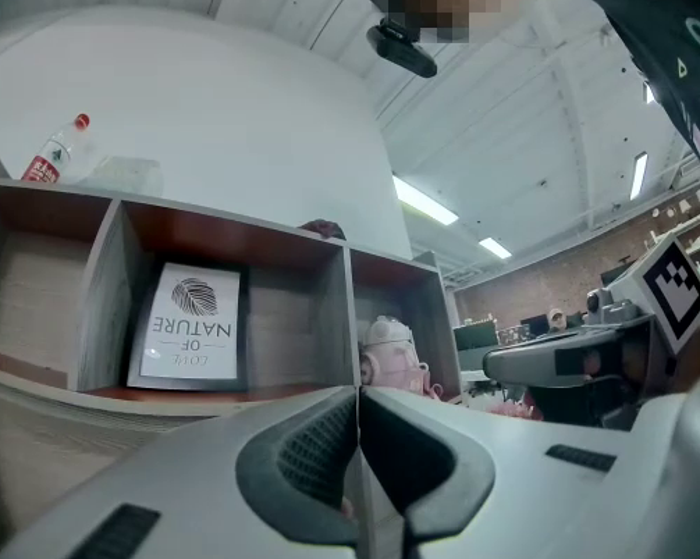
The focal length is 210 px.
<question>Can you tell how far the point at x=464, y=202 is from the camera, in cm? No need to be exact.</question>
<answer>Somewhere near 319 cm.</answer>
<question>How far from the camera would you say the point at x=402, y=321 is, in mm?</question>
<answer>The camera is 534 mm from the point at x=402, y=321.</answer>
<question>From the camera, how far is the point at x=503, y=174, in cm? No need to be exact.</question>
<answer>Close to 257 cm.</answer>
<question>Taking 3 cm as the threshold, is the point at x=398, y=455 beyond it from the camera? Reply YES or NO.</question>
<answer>YES</answer>
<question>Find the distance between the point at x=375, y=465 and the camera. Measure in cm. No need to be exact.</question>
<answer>I'd say 8 cm.</answer>
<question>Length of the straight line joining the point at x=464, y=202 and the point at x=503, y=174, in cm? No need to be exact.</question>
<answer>Somewhere around 78 cm.</answer>
